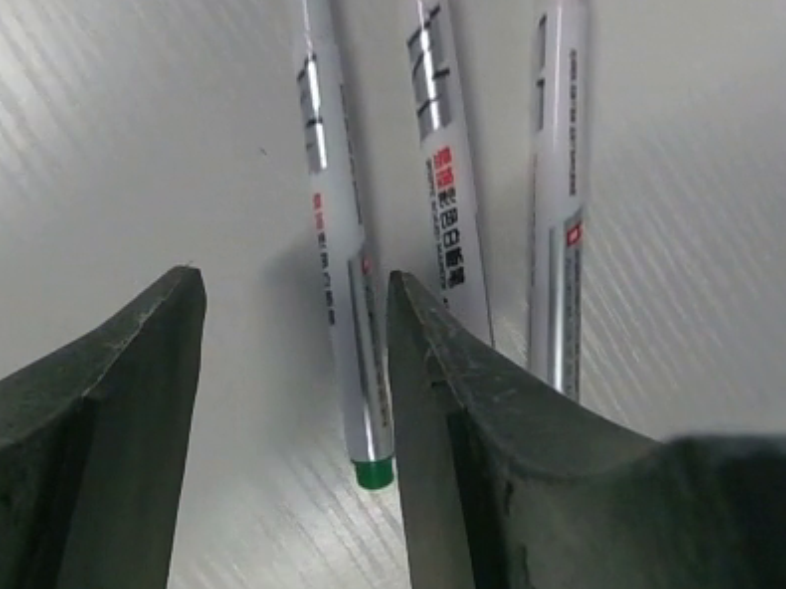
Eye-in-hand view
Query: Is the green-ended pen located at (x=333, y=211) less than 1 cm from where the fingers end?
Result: no
